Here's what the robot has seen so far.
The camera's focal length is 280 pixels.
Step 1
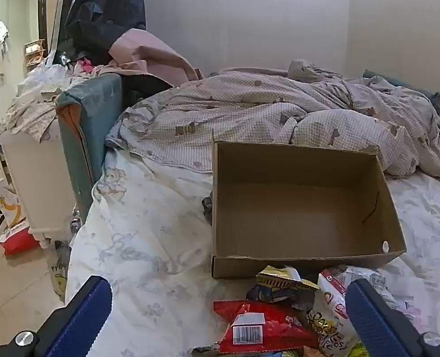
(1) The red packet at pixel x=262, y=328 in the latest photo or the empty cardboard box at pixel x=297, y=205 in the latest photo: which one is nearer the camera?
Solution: The red packet.
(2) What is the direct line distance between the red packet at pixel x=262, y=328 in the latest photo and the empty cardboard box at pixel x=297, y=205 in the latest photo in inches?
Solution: 10.1 inches.
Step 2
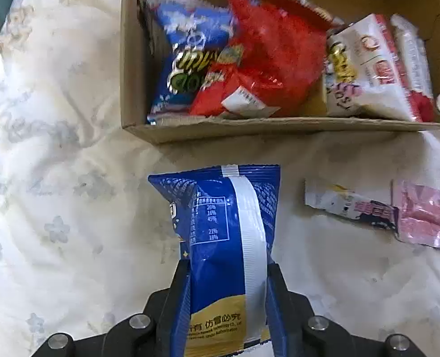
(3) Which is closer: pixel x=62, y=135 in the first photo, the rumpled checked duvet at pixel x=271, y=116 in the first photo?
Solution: Pixel x=62, y=135 in the first photo.
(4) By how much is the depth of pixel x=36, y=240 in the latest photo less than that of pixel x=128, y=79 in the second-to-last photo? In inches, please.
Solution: 31.0 inches.
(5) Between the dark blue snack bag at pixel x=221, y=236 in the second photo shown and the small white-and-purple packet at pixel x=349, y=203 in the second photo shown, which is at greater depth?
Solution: The small white-and-purple packet.
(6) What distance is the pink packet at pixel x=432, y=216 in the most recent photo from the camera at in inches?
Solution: 7.6 inches.
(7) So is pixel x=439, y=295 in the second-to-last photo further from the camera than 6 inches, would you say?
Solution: Yes.
